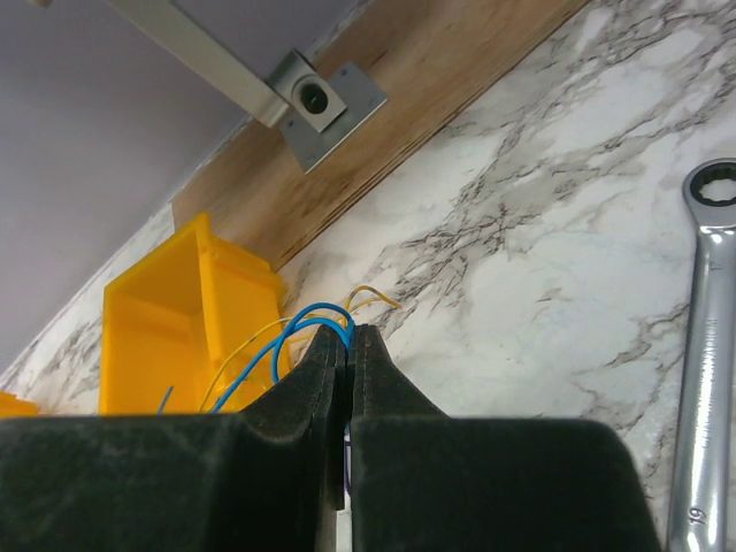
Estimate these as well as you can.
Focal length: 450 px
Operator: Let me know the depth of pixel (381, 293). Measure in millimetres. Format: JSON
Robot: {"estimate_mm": 323}
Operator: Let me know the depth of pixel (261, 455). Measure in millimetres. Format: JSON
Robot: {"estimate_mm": 42}
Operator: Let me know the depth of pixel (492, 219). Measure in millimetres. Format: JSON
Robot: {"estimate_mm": 298}
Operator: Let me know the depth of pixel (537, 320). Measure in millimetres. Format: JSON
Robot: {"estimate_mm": 252}
